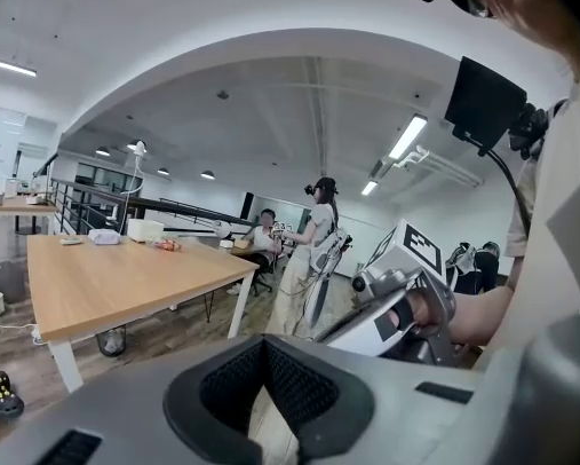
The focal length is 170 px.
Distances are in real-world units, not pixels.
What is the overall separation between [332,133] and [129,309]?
165.01 inches

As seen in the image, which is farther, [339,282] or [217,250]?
[339,282]

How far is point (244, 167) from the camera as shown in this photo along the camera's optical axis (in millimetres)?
5701

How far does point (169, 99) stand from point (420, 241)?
4.536 meters

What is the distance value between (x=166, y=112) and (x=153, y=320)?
4.491m

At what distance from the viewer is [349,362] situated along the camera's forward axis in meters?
0.063

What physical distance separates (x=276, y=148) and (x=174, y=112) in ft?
9.191

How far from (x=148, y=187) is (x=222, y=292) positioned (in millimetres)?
6012

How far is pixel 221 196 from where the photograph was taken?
5607 millimetres

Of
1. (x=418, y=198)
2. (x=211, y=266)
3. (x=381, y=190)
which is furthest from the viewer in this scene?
(x=381, y=190)

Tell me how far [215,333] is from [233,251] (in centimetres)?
76.5

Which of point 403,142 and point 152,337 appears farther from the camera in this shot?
point 403,142

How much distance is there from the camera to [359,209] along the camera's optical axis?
568.4cm

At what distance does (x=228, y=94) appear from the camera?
2.207 meters

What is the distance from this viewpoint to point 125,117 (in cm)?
283.6

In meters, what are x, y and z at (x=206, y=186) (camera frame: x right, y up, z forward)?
(-2.871, 1.686, 5.531)

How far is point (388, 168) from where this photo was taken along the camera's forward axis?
3.172 m

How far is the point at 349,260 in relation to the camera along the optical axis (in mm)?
5638

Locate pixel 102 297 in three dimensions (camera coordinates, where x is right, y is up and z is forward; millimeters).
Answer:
(-499, -166, 279)

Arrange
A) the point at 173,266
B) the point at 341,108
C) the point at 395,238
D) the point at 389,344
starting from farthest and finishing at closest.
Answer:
the point at 341,108 > the point at 173,266 > the point at 395,238 > the point at 389,344

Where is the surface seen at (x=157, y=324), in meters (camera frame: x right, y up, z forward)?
(-1.075, -0.755, 1.038)

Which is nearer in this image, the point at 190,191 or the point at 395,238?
the point at 395,238

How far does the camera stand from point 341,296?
3.617 metres
